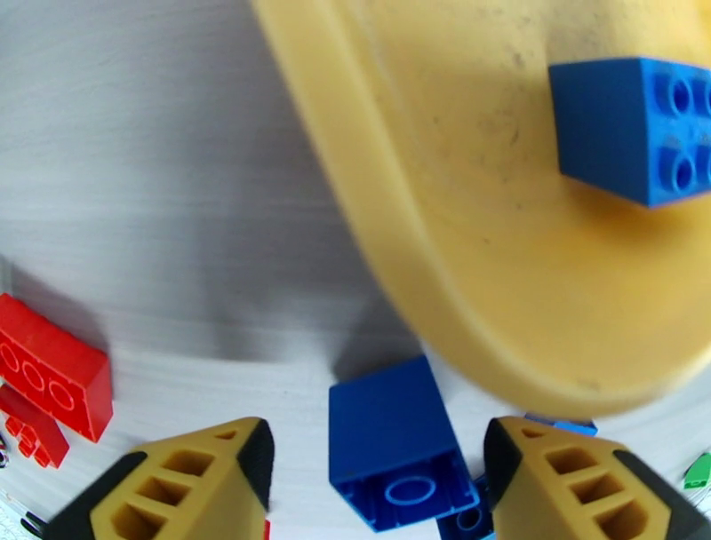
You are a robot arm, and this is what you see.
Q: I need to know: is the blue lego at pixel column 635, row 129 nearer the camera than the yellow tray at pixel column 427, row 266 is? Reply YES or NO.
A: NO.
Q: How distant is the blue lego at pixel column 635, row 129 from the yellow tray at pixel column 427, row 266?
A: 0.063 m.
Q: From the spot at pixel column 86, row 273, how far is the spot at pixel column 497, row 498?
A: 0.138 m.
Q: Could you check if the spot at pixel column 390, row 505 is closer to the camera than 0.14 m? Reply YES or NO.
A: YES.
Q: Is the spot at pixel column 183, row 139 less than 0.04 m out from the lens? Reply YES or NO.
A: NO.
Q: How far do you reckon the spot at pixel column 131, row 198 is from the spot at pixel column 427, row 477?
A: 0.108 m.
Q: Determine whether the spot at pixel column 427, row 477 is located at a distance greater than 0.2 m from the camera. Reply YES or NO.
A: NO.
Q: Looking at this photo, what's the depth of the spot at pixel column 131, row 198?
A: 0.088 m.
